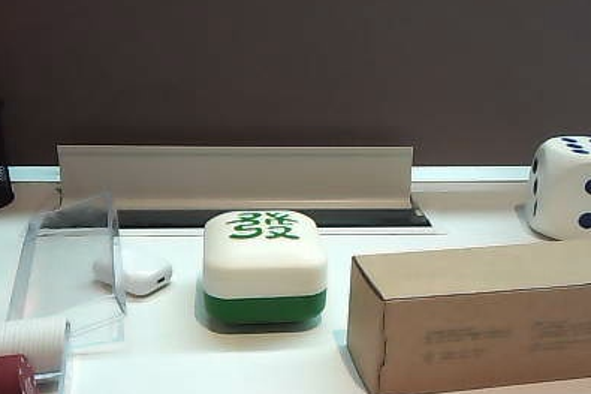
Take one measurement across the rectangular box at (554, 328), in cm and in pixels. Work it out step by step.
True size ≈ 8.8 cm
Edge pixels: (549, 243), (558, 379)
Size in pixels = √((558 − 549)² + (379 − 243)²) = 136 px
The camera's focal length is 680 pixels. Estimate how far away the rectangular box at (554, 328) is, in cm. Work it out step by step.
Depth = focal length × true size / size in pixels = 680 × 8.8 / 136 = 44.0 cm
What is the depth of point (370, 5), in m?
0.675
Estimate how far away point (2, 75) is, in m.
0.679
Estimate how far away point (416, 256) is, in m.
0.432
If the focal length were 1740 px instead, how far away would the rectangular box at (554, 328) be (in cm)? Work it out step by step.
Depth = focal length × true size / size in pixels = 1740 × 8.8 / 136 = 112.6 cm
